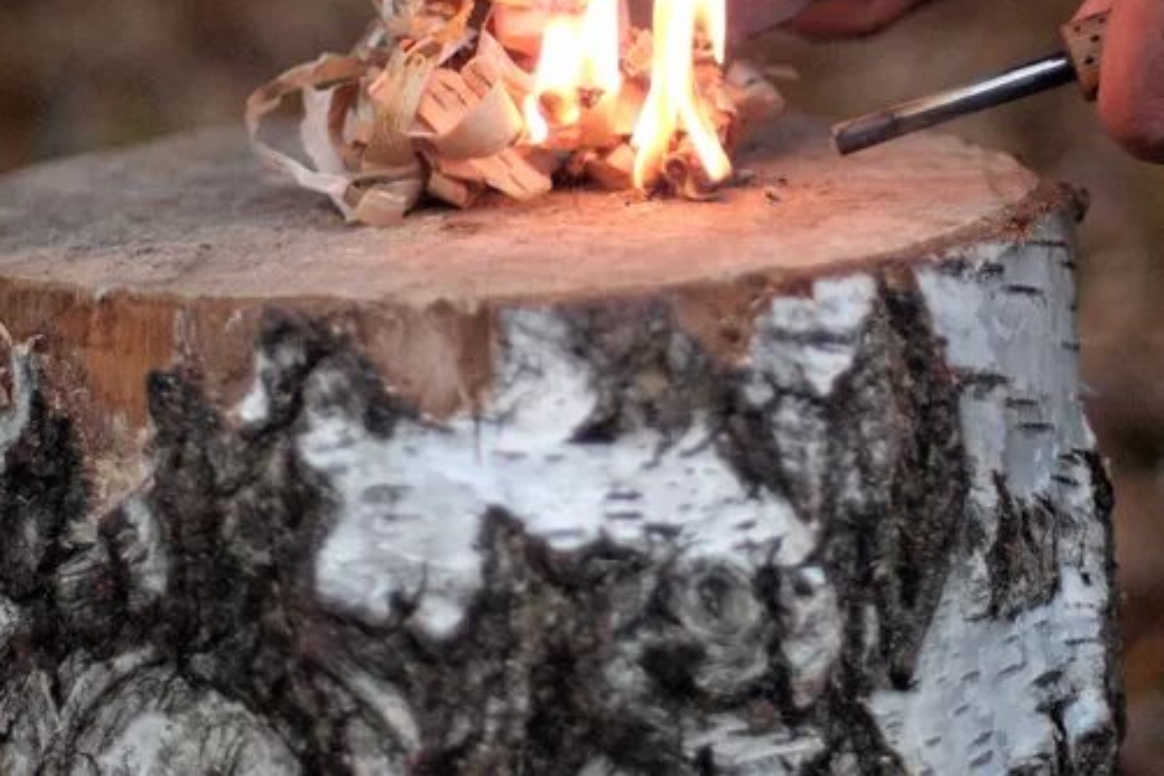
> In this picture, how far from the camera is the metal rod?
71.0 centimeters
